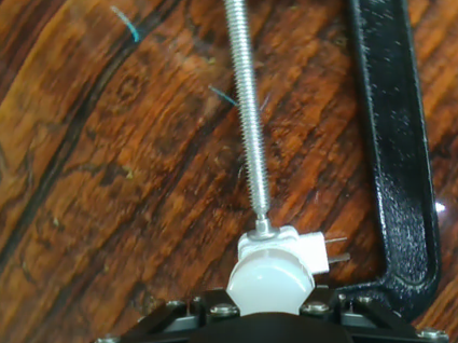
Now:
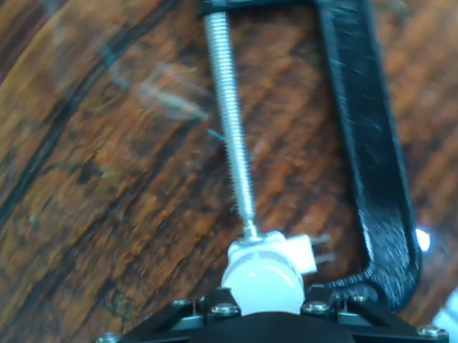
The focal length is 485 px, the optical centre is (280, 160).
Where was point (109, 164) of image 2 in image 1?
[133, 164]
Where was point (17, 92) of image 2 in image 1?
[30, 91]
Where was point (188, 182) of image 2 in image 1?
[216, 180]
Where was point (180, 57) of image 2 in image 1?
[198, 48]
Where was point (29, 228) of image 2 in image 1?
[54, 230]
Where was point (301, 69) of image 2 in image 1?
[329, 54]
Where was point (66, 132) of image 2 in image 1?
[84, 132]
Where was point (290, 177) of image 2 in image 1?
[324, 172]
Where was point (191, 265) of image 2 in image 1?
[223, 266]
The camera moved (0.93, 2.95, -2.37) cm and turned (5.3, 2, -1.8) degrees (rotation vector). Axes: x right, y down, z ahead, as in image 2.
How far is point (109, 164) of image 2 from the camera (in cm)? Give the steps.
In image 1: (133, 164)
Lens distortion: small
With the camera's turn undone = (133, 164) rotated by (-5.3, -2, 1.8) degrees = (113, 204)
Shift in y = 204 - 164 = 40 px
Pixels from centre = 204 - 160 = 44 px
Depth = (focal length * move down - pixels from centre * move ahead) / shift = (485 * 2.95 - 44 * (-2.37)) / 40 = (1430.75 - (-104.28)) / 40 = 1535.03 / 40 = 38.4 cm
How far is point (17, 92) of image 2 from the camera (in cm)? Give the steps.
In image 1: (30, 91)
Lens distortion: small
With the camera's turn undone = (30, 91) rotated by (-5.3, -2, 1.8) degrees = (12, 127)
Shift in y = 127 - 92 = 35 px
Pixels from centre = 127 - 160 = -33 px
Depth = (focal length * move down - pixels from centre * move ahead) / shift = (485 * 2.95 - (-33) * (-2.37)) / 35 = (1430.75 - 78.21) / 35 = 1352.54 / 35 = 38.6 cm
